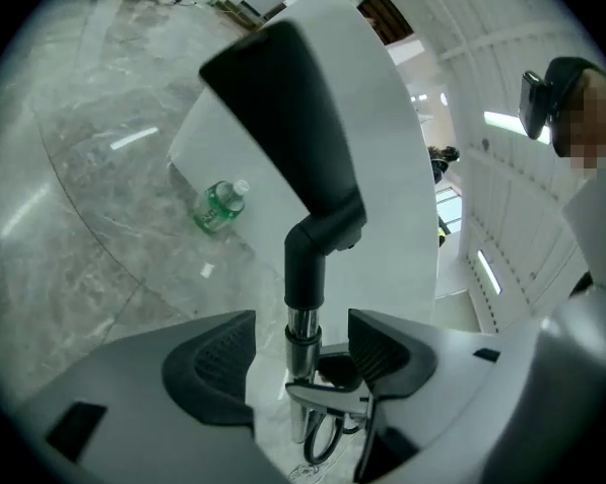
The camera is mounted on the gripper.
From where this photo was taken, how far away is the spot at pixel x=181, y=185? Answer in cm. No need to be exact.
Roughly 37 cm.
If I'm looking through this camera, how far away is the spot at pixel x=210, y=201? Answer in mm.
Maybe 322 mm.
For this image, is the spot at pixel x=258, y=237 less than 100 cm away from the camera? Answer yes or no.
yes
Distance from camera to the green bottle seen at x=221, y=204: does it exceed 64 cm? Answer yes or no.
no
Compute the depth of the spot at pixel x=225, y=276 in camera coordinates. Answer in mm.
That's 437 mm.
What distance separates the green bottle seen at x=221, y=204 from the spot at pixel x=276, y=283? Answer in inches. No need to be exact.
Somewhere around 15 in.
